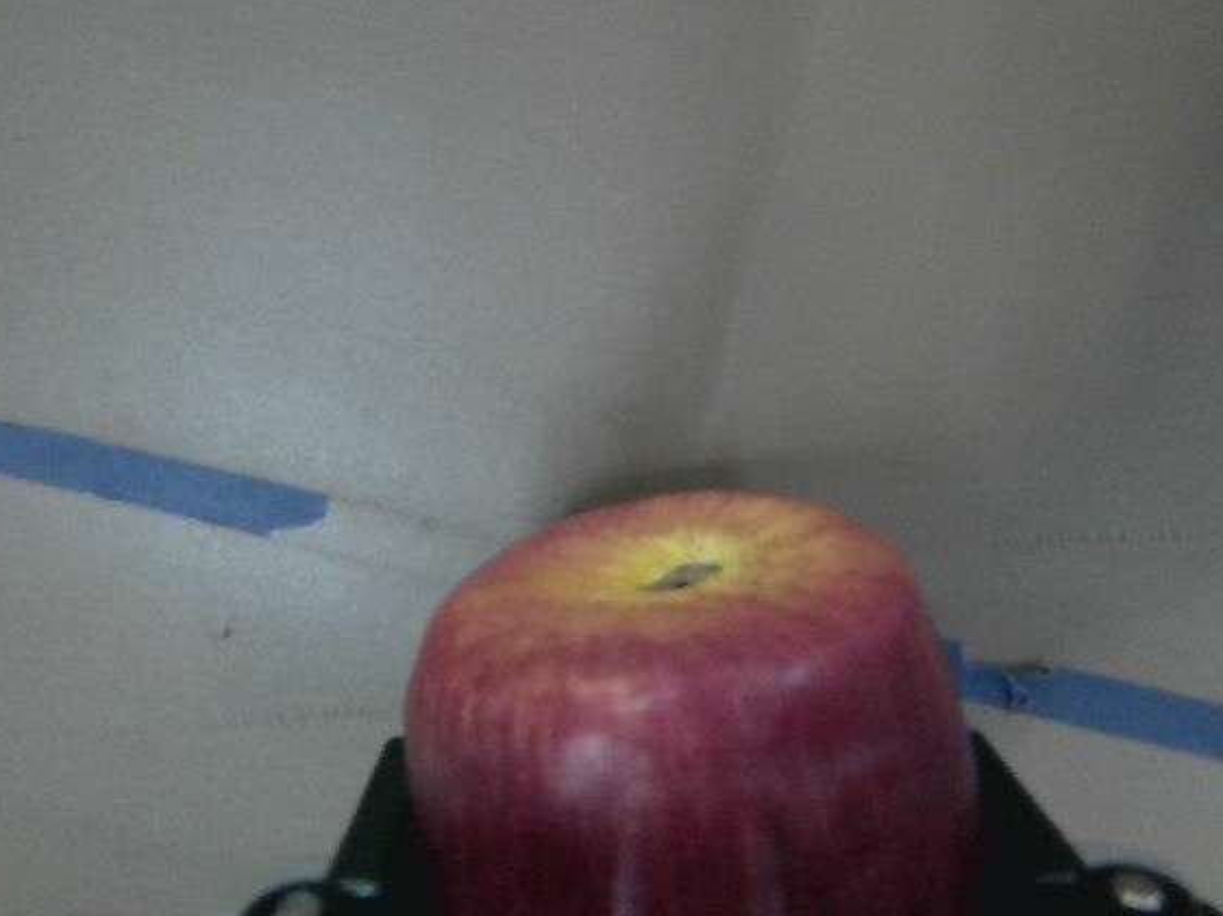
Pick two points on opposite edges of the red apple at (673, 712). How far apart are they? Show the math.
Physical span ≈ 7.9 cm
Opposite edges: (405, 712), (960, 712)
Apparent span = 960 - 405 = 555 px
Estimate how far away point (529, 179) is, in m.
0.158
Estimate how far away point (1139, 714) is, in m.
0.169
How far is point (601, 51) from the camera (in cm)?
15.3
